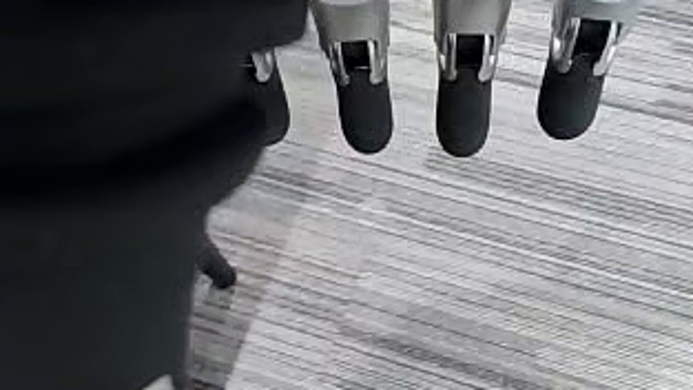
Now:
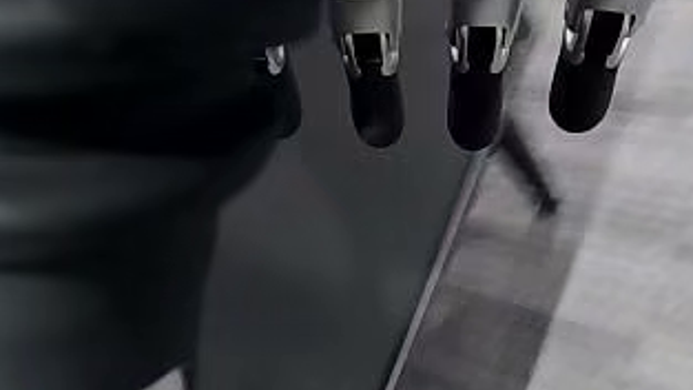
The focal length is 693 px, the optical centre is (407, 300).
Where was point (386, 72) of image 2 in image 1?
on the gripper
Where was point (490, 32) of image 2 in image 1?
on the gripper
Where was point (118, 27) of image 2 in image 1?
on the gripper
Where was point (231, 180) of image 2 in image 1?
on the gripper
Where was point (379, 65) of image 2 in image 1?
on the gripper
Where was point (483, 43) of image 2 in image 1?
on the gripper
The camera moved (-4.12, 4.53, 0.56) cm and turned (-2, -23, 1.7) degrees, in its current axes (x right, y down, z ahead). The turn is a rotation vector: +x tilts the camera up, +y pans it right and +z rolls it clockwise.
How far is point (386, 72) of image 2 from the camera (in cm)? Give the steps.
Same point in image 1: it moves with the camera, so can't triangulate
Depth by eye ≈ 17.0 cm
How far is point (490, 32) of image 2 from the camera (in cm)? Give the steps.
Same point in image 1: it moves with the camera, so can't triangulate
Depth by eye ≈ 16.8 cm
